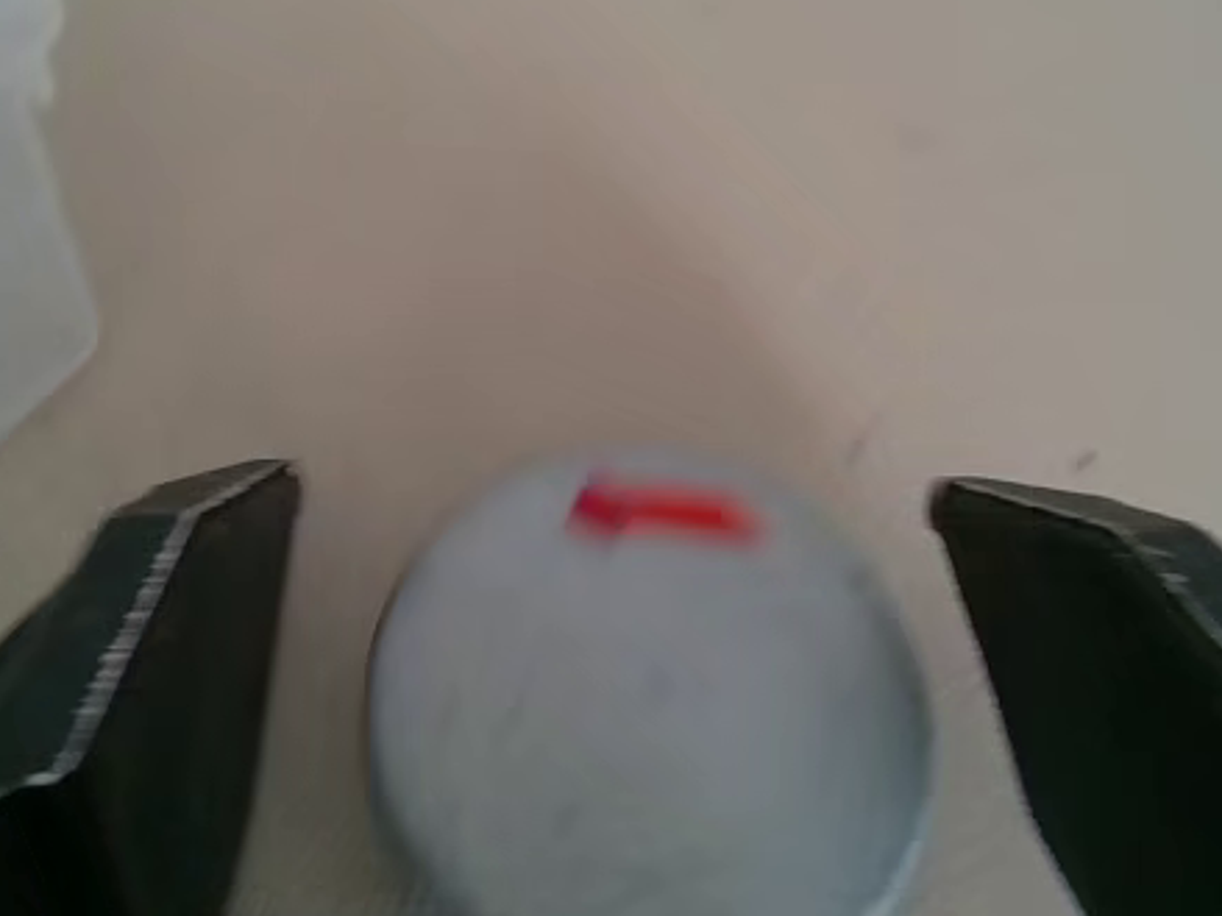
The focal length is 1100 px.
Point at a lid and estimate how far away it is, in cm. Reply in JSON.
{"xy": [649, 700], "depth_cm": 8.2}
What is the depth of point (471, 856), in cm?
7.7
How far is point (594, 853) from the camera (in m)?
0.08
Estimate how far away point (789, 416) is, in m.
0.15
